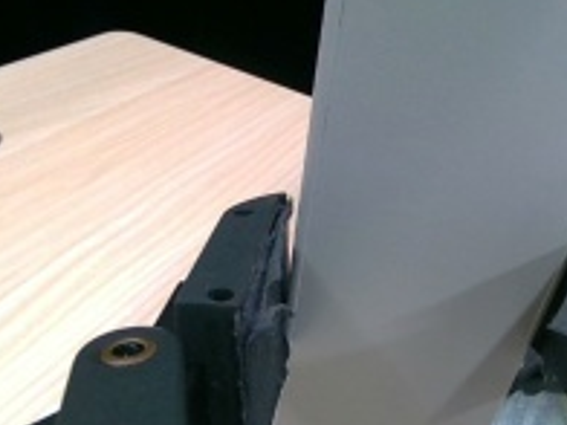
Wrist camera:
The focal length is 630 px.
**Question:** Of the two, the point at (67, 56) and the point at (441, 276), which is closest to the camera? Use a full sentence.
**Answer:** Out of the point at (67, 56) and the point at (441, 276), closest to the camera is the point at (441, 276).

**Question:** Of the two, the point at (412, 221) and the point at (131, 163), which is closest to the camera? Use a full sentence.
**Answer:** Out of the point at (412, 221) and the point at (131, 163), closest to the camera is the point at (412, 221).

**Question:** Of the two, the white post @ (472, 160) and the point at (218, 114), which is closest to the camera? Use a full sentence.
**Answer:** Out of the white post @ (472, 160) and the point at (218, 114), closest to the camera is the white post @ (472, 160).

